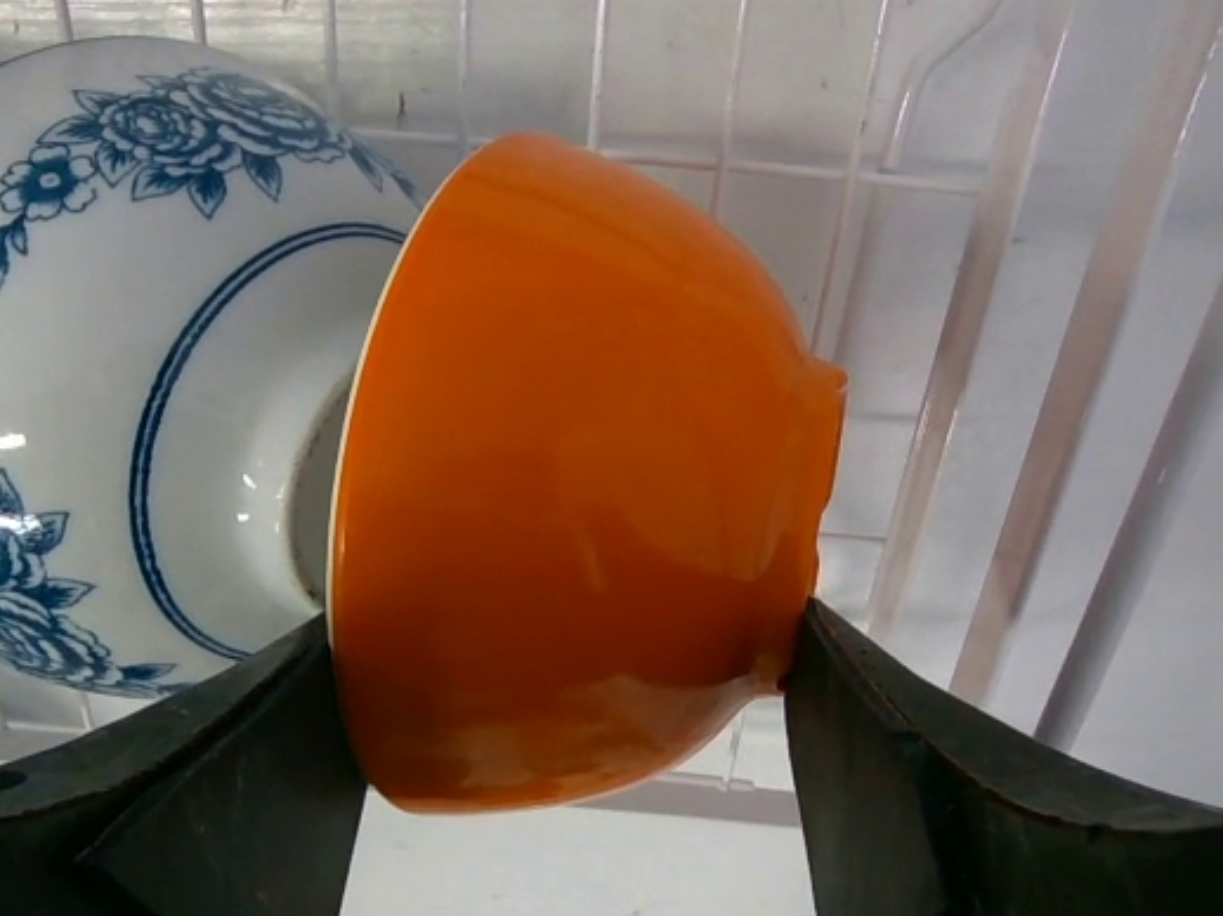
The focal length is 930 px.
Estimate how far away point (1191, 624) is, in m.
0.287
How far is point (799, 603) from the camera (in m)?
0.131
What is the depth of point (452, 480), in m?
0.107
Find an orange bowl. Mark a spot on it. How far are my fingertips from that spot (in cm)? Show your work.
Where the fingertips would meet: pixel (580, 615), depth ≈ 14.9 cm
Orange bowl: pixel (586, 459), depth ≈ 11.1 cm
Forward = object depth − fingertip depth = 11.1 − 14.9 = -3.8 cm
Right of the fingertips ≈ 0.2 cm
Down from the fingertips ≈ -2.3 cm
Distance = √(forward² + right² + down²) = √((-3.8)² + 0.2² + (-2.3)²) = 4.4 cm
